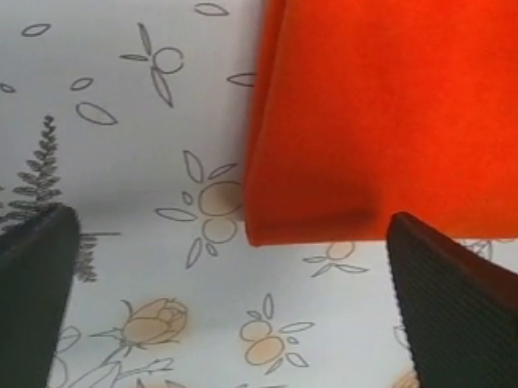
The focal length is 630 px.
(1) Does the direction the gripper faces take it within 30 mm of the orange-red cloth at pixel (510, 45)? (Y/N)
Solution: N
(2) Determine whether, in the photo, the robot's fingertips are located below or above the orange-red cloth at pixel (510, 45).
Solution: below
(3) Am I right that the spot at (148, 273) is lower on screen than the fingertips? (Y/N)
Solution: Y
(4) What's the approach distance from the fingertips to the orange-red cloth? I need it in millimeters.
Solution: 30
